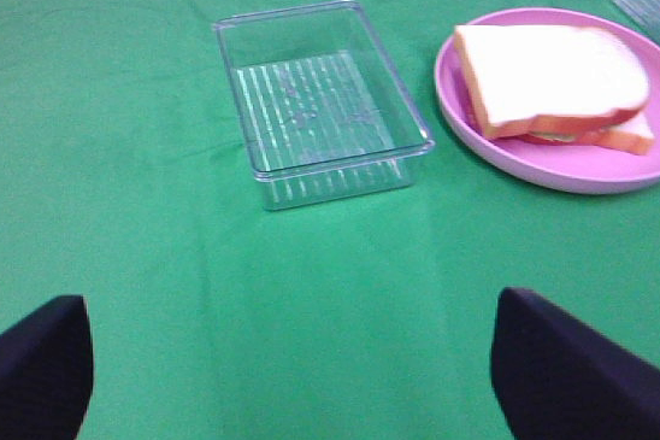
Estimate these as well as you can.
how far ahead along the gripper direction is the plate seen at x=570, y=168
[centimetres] 33.3cm forward.
